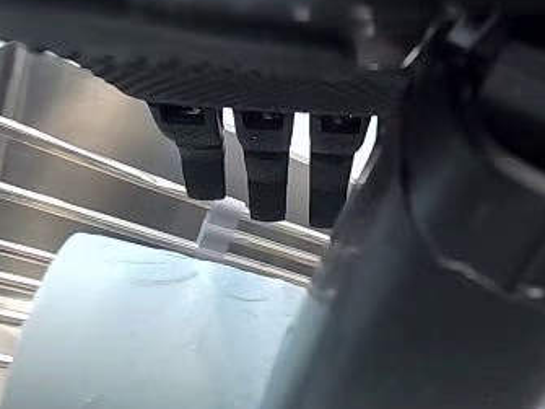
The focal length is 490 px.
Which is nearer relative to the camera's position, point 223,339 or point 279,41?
point 279,41

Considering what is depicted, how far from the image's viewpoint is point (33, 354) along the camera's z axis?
0.470 ft

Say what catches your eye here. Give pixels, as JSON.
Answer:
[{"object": "pale grey cup", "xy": [142, 364]}]

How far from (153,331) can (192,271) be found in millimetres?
24

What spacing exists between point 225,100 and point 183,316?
8.8cm

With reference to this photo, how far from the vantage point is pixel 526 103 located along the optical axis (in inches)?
2.14

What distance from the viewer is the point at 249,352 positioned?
5.95 inches

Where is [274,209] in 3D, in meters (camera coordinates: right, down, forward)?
(0.001, 0.001, 0.156)

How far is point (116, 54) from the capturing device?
67mm

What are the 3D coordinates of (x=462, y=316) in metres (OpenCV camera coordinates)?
(0.024, 0.014, 0.058)

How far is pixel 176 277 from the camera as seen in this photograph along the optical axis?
165 mm

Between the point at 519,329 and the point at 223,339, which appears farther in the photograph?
the point at 223,339

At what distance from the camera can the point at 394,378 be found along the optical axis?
0.212 ft

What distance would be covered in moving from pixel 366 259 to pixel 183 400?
0.332 ft

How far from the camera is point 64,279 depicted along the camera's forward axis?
155mm

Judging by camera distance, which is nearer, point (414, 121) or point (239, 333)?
point (414, 121)

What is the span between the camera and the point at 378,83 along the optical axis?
3.02 inches
